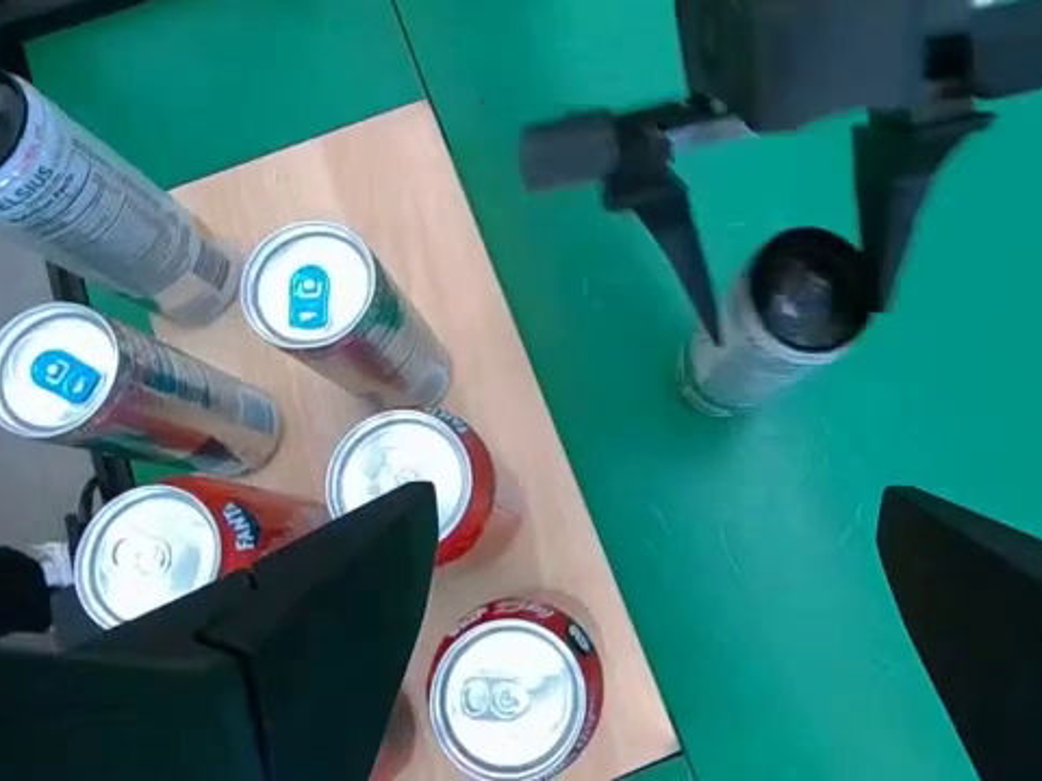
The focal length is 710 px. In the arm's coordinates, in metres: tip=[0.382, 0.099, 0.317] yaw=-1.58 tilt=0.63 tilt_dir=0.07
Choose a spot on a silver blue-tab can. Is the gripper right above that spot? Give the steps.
Silver blue-tab can: pixel (90, 387)
Going straight down, the gripper lands at: (641, 569)
Error right in the picture ≈ -0.206 m
Error up in the picture ≈ 0.060 m
Picture right, in the arm's axes = (cos(yaw), sin(yaw)) = (cos(-1.58), sin(-1.58)) = (-0.009, -1.000)
Picture up, in the arm's axes = (-sin(yaw), cos(yaw)) = (1.000, -0.009)
Move = error right × picture right + error up × picture up = -0.206 × (-0.009, -1.000) + 0.060 × (1.000, -0.009) = (0.062, 0.205) m
Goal = tip + move = (0.382, 0.099) + (0.062, 0.205) = (0.444, 0.304) m
Distance to move = √(0.062² + 0.205²) = 0.214 m
Lined up (within 0.02 m)? 0.214 ≥ 0.02, so no
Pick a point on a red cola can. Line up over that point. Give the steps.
Red cola can: pixel (407, 445)
Going straight down, the gripper lands at: (641, 569)
Error right in the picture ≈ -0.088 m
Error up in the picture ≈ 0.040 m
Picture right, in the arm's axes = (cos(yaw), sin(yaw)) = (cos(-1.58), sin(-1.58)) = (-0.009, -1.000)
Picture up, in the arm's axes = (-sin(yaw), cos(yaw)) = (1.000, -0.009)
Move = error right × picture right + error up × picture up = -0.088 × (-0.009, -1.000) + 0.040 × (1.000, -0.009) = (0.041, 0.088) m
Goal = tip + move = (0.382, 0.099) + (0.041, 0.088) = (0.423, 0.187) m
Distance to move = √(0.041² + 0.088²) = 0.097 m
Lined up already (within 0.02 m)? 0.097 ≥ 0.02, so no
